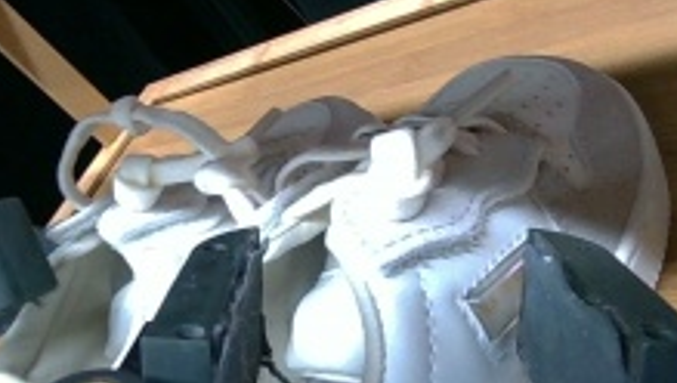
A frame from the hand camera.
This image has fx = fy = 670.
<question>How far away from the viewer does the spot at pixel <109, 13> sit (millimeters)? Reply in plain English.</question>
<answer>In this image, the depth of the spot at pixel <109, 13> is roughly 1460 millimeters.</answer>
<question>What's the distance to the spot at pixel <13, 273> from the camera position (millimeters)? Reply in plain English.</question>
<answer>The spot at pixel <13, 273> appears at a camera distance of 138 millimeters.</answer>
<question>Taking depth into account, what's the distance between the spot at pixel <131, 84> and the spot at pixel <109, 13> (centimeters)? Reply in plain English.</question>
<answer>In the real scene, the spot at pixel <131, 84> and the spot at pixel <109, 13> are separated by 15.3 centimeters, point to point.</answer>
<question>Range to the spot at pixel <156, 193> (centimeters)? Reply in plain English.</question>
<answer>Seen from the camera, the spot at pixel <156, 193> lies at a depth of 13.6 centimeters.</answer>
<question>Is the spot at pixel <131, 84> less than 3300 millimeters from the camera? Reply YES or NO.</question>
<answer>YES</answer>
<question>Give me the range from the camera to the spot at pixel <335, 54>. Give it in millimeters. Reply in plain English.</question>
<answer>From the viewpoint of this photo, the spot at pixel <335, 54> is 316 millimeters away.</answer>
